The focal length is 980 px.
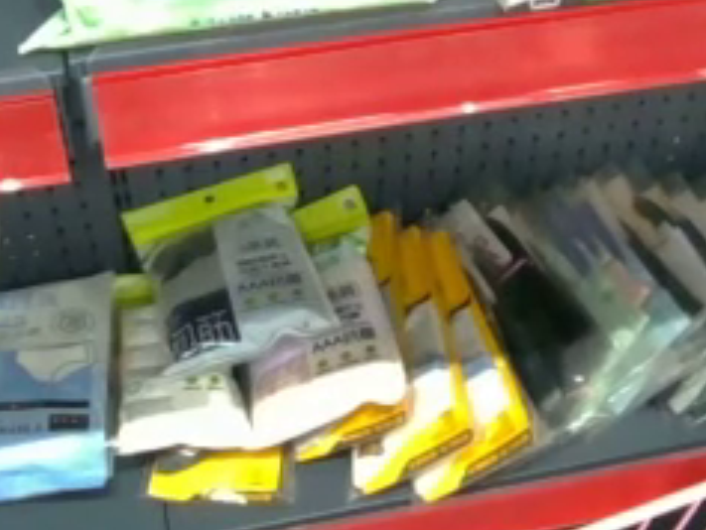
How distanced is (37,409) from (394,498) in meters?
0.279

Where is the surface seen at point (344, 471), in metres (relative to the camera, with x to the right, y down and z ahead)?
(-0.010, 0.159, 0.759)

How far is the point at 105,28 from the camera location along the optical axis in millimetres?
403

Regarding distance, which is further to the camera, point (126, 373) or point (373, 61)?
point (126, 373)

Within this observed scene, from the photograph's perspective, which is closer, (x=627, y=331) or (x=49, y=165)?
(x=49, y=165)

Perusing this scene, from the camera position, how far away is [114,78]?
0.404 metres

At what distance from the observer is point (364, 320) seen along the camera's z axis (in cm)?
76.6

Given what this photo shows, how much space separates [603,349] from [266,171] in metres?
0.315

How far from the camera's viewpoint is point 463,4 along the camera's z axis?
43.7 centimetres

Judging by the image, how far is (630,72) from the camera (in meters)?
0.455

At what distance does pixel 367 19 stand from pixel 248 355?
0.378 meters

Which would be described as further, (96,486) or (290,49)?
(96,486)

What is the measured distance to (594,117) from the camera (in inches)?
35.97

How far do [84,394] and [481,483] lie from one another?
1.011 feet

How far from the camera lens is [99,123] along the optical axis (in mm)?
408

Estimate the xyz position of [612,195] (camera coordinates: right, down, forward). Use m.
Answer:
(0.235, -0.064, 0.924)

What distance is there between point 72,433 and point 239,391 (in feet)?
0.434

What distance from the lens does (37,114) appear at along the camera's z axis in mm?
404

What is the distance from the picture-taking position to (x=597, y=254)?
0.860 metres

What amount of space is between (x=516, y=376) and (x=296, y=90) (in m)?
0.420

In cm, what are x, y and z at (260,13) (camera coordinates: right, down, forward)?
(-4.0, -10.6, 41.0)
